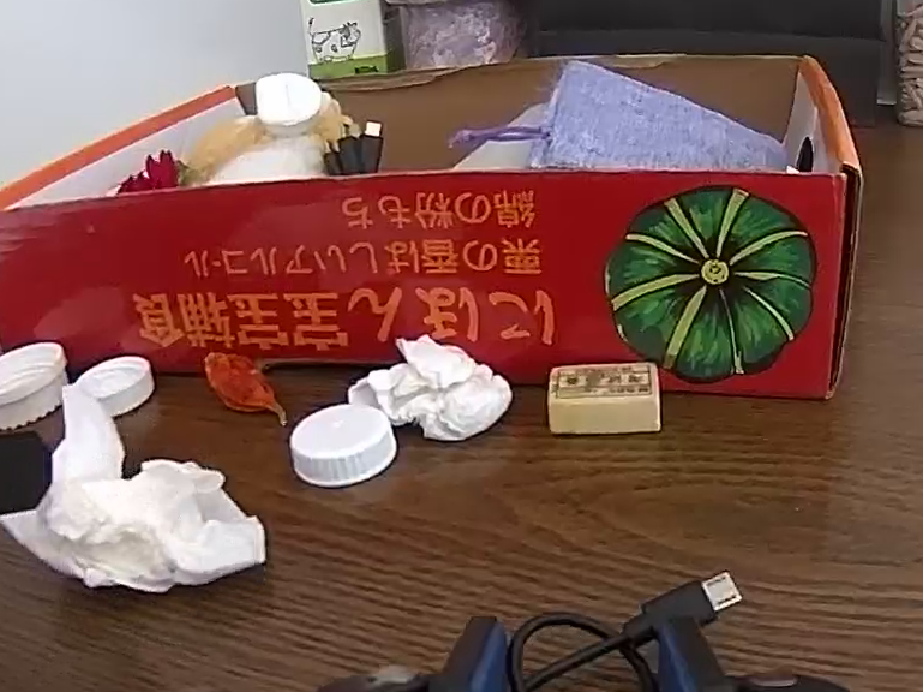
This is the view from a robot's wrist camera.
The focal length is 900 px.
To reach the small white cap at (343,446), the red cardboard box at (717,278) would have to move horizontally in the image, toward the left.
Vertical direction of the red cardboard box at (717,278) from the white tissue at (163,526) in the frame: up
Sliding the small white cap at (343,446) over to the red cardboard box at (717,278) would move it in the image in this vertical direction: up.
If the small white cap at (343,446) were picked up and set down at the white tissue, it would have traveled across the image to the left.
